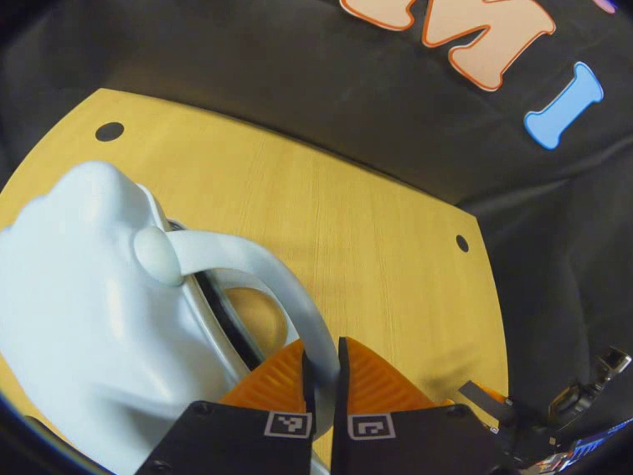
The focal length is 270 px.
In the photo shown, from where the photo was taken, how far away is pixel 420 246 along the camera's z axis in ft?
1.827

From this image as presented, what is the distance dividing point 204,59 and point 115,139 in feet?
0.715

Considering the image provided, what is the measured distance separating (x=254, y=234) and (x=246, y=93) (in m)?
0.299

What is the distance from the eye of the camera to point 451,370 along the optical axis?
1.382ft

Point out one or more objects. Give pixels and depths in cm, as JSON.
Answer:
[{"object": "wooden table", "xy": [367, 219], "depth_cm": 52.0}]

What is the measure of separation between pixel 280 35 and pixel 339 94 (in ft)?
0.531

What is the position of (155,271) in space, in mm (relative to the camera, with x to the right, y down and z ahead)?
(-91, 22, 131)

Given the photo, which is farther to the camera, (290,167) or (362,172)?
(362,172)

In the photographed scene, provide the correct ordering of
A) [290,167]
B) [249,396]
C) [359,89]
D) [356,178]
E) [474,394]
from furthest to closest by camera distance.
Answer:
1. [356,178]
2. [290,167]
3. [359,89]
4. [474,394]
5. [249,396]

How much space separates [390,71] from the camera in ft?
1.146

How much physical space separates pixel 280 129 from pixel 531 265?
82.6 cm

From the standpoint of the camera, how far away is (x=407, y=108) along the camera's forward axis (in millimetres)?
422

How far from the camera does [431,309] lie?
47.6 cm

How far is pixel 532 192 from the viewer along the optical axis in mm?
622

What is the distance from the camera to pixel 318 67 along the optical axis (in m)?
0.356

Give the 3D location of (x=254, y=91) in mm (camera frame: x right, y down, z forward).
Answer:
(-117, -300, 414)

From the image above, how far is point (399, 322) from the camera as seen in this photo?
1.402 feet

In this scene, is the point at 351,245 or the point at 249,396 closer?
the point at 249,396
